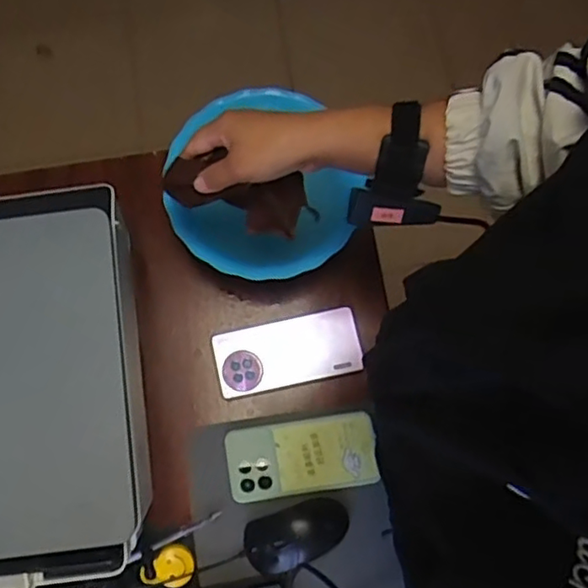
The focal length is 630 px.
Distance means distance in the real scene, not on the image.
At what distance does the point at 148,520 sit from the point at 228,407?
0.495 feet

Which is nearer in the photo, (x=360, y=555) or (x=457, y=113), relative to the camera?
(x=457, y=113)

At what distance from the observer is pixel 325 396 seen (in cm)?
71.3

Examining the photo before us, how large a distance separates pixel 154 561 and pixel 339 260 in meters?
0.388

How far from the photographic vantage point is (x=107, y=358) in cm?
53.8

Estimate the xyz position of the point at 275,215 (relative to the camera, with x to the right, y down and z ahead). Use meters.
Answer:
(-0.018, -0.073, 0.584)

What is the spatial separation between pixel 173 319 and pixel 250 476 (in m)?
0.200

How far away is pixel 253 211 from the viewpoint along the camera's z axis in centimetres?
57.9

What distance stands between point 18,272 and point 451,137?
371 millimetres

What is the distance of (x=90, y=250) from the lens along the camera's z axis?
536 mm

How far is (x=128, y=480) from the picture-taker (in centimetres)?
51.7

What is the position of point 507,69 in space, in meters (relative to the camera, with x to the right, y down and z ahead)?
(0.146, -0.154, 0.449)

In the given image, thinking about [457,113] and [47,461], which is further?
[47,461]

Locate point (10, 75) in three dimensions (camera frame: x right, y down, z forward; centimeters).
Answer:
(-81.5, -62.9, 175.2)

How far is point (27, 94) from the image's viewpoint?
1791 millimetres

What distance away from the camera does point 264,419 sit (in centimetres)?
70.5

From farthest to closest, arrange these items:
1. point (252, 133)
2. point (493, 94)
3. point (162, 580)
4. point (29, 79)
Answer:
point (29, 79)
point (162, 580)
point (252, 133)
point (493, 94)

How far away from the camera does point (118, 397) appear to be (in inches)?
21.12

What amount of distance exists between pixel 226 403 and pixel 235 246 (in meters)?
0.179

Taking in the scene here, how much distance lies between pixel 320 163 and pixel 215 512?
0.396 meters

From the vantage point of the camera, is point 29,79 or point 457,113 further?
point 29,79

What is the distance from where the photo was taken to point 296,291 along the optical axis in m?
0.732

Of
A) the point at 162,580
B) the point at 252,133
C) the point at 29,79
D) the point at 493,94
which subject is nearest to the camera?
the point at 493,94
